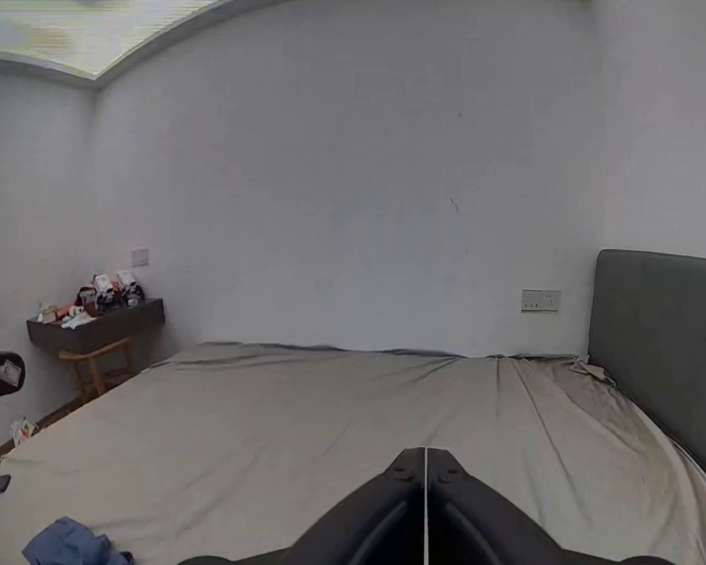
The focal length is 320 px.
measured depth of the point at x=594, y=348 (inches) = 40.4
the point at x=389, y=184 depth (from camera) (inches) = 50.3
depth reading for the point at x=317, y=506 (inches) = 20.3
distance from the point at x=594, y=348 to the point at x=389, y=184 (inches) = 43.0
